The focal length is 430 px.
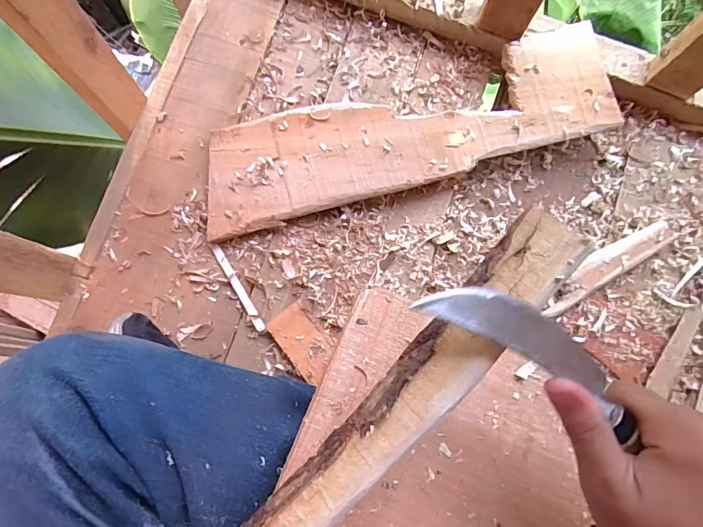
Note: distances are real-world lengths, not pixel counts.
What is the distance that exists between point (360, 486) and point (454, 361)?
0.07 metres

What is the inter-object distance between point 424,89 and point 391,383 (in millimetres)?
403

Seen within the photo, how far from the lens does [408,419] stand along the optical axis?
0.20 m

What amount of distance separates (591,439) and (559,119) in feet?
1.26

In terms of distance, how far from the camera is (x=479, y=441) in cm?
28.5

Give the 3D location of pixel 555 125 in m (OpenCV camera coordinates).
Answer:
(0.224, -0.151, 0.469)

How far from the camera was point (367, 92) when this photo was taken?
0.51 meters

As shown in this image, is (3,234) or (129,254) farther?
(129,254)

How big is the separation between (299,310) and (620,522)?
32.5 centimetres

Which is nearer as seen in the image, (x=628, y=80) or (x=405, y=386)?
(x=405, y=386)

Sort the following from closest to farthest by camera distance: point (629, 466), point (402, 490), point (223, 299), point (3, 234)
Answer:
1. point (629, 466)
2. point (402, 490)
3. point (3, 234)
4. point (223, 299)

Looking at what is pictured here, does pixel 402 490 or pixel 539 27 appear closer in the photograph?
pixel 402 490

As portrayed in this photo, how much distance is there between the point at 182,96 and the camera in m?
0.50

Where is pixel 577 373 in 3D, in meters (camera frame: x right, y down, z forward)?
(0.107, 0.052, 0.202)

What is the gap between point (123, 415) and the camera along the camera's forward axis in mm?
237

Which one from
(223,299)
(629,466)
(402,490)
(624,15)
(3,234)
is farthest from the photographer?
(624,15)

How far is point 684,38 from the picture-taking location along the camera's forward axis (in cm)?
43.3

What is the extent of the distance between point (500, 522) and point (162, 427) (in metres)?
0.22

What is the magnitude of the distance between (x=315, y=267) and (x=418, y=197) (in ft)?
0.47

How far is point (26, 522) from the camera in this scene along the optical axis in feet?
0.72

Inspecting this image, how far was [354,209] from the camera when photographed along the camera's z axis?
0.48m

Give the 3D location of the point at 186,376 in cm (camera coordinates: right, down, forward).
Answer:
(-10.8, 7.4, 27.9)

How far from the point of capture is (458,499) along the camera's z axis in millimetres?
271
